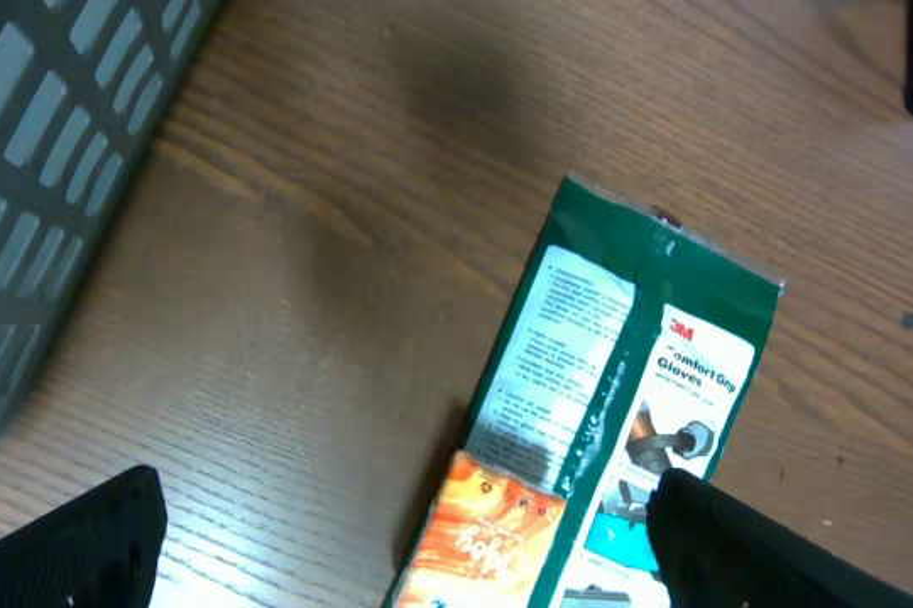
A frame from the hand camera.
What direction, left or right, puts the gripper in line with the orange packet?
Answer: Right.
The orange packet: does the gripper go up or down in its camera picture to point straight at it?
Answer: Down.
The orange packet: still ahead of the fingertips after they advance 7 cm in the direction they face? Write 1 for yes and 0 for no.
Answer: 1
